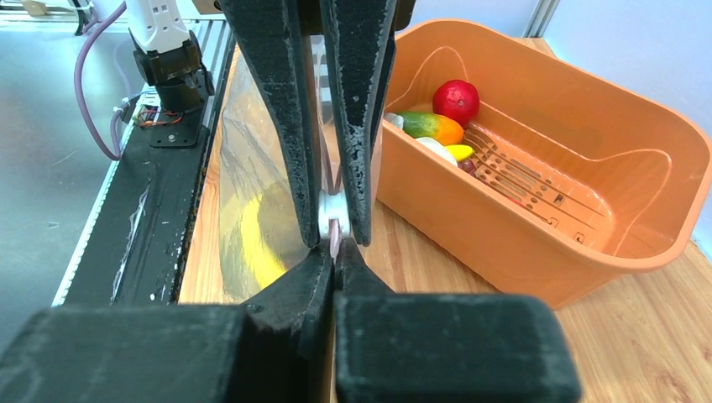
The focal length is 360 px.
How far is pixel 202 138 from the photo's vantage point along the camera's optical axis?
1.904ft

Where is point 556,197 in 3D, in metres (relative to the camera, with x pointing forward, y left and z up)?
(0.521, -0.297, 0.003)

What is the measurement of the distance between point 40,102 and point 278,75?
744mm

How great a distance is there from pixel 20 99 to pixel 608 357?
94.9cm

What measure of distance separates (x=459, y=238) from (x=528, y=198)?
0.174 meters

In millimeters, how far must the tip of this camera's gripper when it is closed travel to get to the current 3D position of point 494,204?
225

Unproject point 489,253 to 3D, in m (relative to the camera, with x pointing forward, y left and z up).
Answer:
(0.392, -0.150, -0.058)

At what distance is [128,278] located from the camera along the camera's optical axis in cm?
43.2

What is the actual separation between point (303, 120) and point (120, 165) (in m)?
0.557

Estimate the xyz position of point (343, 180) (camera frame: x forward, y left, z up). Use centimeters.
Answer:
(10.2, 0.2, 0.5)

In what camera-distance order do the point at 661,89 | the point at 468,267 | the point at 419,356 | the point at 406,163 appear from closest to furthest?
the point at 419,356 < the point at 406,163 < the point at 468,267 < the point at 661,89

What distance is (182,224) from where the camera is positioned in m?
0.483

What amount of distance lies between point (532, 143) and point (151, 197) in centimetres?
57.2

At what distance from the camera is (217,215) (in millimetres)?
495

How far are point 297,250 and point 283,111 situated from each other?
0.285 ft

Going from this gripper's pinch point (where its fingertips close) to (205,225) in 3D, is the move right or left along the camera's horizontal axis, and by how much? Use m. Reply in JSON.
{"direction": "left", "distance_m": 0.192}

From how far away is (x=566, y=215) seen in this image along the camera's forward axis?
19.78 inches

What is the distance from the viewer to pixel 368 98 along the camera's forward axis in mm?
89

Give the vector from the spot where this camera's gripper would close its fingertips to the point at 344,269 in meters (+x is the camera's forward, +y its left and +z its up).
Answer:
(-0.044, -0.004, -0.002)

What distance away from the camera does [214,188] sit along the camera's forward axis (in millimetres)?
522

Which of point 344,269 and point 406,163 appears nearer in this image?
point 344,269

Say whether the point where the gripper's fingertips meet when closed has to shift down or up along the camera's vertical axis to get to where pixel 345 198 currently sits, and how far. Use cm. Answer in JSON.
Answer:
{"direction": "up", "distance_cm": 1.8}

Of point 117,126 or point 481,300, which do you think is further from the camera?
point 117,126

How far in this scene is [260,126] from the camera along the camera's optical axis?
0.569ft

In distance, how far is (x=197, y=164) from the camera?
0.545 m

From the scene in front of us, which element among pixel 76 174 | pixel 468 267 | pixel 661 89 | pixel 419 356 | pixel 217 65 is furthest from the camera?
pixel 217 65
